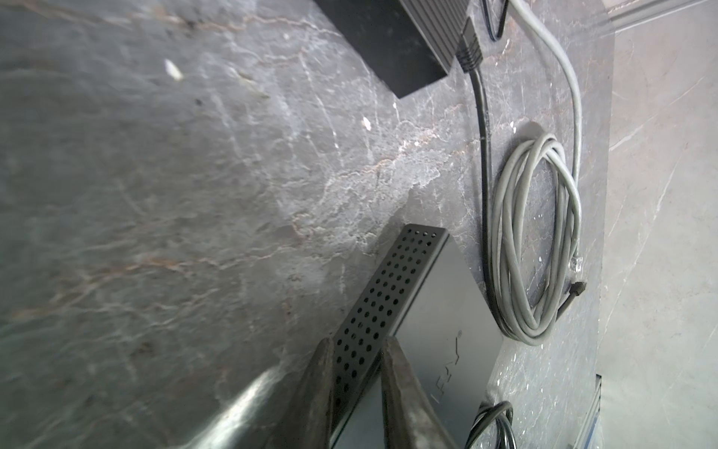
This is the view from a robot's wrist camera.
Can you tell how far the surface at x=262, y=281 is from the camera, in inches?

around 4 inches

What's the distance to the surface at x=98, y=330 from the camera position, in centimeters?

around 7 centimeters

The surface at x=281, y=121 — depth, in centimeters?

around 9 centimeters

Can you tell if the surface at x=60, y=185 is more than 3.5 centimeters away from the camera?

yes

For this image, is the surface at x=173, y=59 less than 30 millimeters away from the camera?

no

